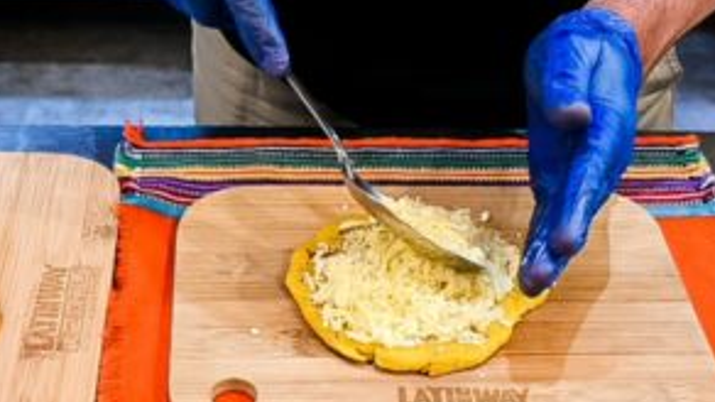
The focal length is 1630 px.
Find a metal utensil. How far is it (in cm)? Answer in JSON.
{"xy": [380, 197], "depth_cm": 101.1}
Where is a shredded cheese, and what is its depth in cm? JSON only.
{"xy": [412, 280], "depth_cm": 98.2}
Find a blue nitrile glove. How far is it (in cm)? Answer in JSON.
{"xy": [576, 131], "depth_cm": 93.8}
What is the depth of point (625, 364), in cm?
93.3
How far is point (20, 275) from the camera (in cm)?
98.1
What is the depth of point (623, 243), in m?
1.02
